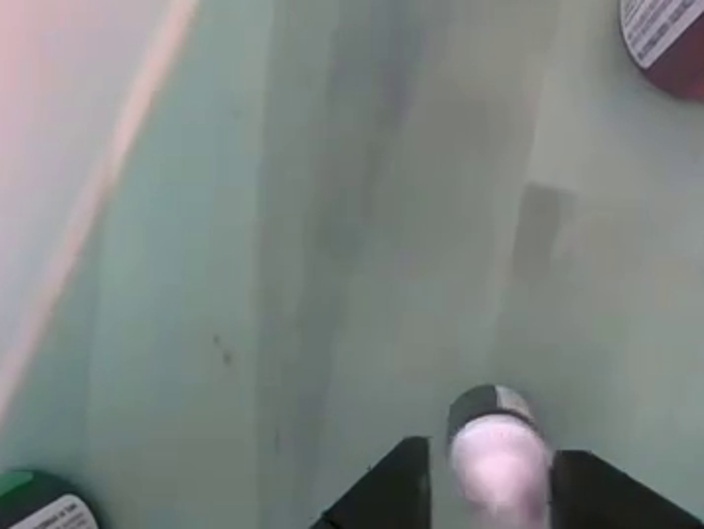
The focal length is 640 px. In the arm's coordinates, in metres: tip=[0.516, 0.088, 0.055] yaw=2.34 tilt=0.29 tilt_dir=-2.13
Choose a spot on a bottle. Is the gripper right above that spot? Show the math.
Bottle: pixel (495, 454)
Where the gripper would land: (498, 469)
Gap right in the picture: about -0.001 m
Gap up in the picture: about 0.004 m
Picture right, in the arm's axes = (cos(yaw), sin(yaw)) = (cos(2.34), sin(2.34)) = (-0.696, 0.718)
Picture up, in the arm's axes = (-sin(yaw), cos(yaw)) = (-0.718, -0.696)
Move = gap right * picture right + gap up * picture up = -0.001 * (-0.696, 0.718) + 0.004 * (-0.718, -0.696) = (-0.002, -0.004) m
Target = tip + move = (0.516, 0.088) + (-0.002, -0.004) = (0.514, 0.084) m
Distance to move = sqrt((-0.002)^2 + (-0.004)^2) = 0.004 m
Lined up (within 0.02 m)? 0.004 < 0.02, so yes
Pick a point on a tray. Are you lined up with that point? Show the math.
Tray: pixel (395, 233)
Where the gripper would land: (498, 469)
Gap right in the picture: about -0.022 m
Gap up in the picture: about 0.043 m
Picture right, in the arm's axes = (cos(yaw), sin(yaw)) = (cos(2.34), sin(2.34)) = (-0.696, 0.718)
Picture up, in the arm's axes = (-sin(yaw), cos(yaw)) = (-0.718, -0.696)
Move = gap right * picture right + gap up * picture up = -0.022 * (-0.696, 0.718) + 0.043 * (-0.718, -0.696) = (-0.016, -0.046) m
Target = tip + move = (0.516, 0.088) + (-0.016, -0.046) = (0.500, 0.042) m
Distance to move = sqrt((-0.016)^2 + (-0.046)^2) = 0.049 m
Lined up (within 0.02 m)? 0.049 >= 0.02, so no
